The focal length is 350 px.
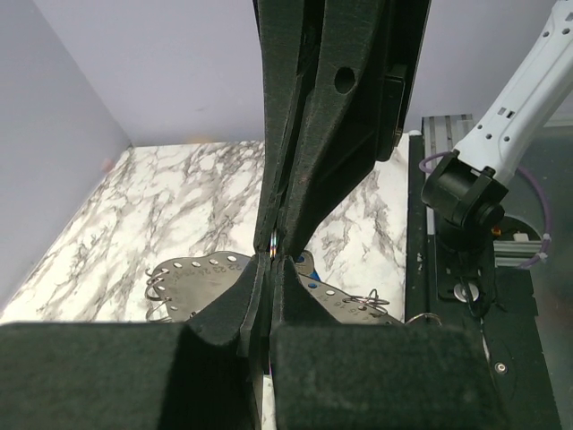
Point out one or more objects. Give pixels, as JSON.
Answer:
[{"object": "band", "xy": [157, 298]}]

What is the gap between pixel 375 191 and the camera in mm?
623

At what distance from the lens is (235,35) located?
2.193 ft

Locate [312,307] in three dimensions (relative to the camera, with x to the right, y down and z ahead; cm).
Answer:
(0.6, 2.2, 8.9)

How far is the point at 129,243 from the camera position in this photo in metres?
0.683

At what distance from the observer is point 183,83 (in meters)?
0.774

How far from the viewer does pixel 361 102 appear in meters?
0.154

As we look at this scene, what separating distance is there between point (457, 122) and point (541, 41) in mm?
323

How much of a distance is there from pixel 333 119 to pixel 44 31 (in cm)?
85.1

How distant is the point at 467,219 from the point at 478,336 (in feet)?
0.482

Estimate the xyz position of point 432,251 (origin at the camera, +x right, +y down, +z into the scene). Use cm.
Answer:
(21.3, 4.7, 51.9)

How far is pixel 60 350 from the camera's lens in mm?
33

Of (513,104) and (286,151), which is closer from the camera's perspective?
(286,151)

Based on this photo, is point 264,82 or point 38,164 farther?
point 38,164

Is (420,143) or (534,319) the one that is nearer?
(534,319)

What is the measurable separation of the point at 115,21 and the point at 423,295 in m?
0.762

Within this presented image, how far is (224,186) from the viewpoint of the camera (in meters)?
0.729

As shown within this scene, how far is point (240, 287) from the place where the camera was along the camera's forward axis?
0.105 m
